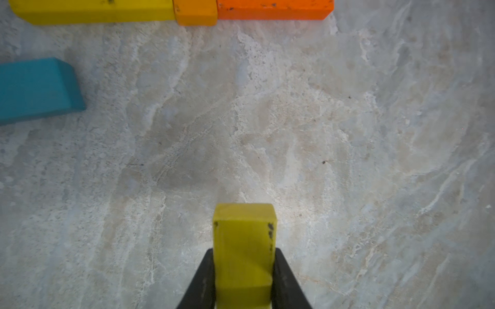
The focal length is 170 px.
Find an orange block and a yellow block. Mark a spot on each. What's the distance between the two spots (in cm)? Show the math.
Orange block: at (289, 10), depth: about 12.6 cm
Yellow block: at (245, 223), depth: about 7.5 cm
Offset across the image: about 13.2 cm
Depth offset = 12.6 - 7.5 = 5.1 cm
Distance = sqrt(offset across the image^2 + depth offset^2) = sqrt(13.2^2 + 5.1^2) = 14.2 cm
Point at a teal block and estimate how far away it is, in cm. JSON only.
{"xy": [40, 91], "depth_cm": 10.5}
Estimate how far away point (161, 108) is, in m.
0.132
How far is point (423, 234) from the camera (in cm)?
20.2
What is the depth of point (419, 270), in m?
0.210
